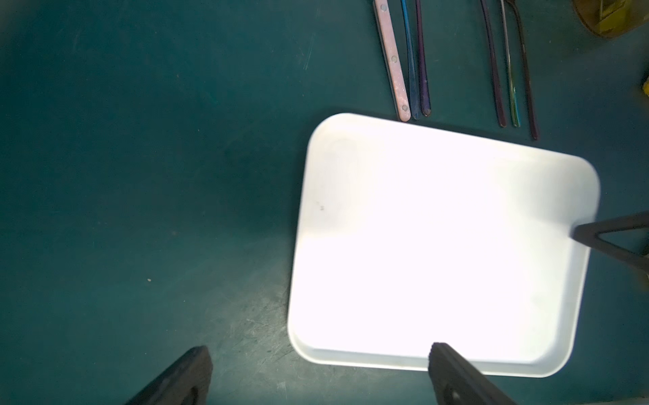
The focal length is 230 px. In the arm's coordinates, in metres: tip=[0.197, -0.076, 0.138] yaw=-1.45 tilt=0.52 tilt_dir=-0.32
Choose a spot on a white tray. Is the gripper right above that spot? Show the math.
White tray: pixel (438, 252)
Where the gripper would land: (288, 270)
Error right in the image ≈ 0.164 m
Error up in the image ≈ 0.011 m
Image right, in the arm's axes = (cos(yaw), sin(yaw)) = (cos(-1.45), sin(-1.45)) = (0.121, -0.993)
Image up, in the arm's axes = (-sin(yaw), cos(yaw)) = (0.993, 0.121)
Move = error right * image right + error up * image up = 0.164 * (0.121, -0.993) + 0.011 * (0.993, 0.121) = (0.031, -0.162) m
Target = tip + move = (0.197, -0.076) + (0.031, -0.162) = (0.228, -0.238) m
Distance to move = sqrt(0.031^2 + (-0.162)^2) = 0.165 m
Lined up (within 0.02 m)? 0.165 >= 0.02, so no
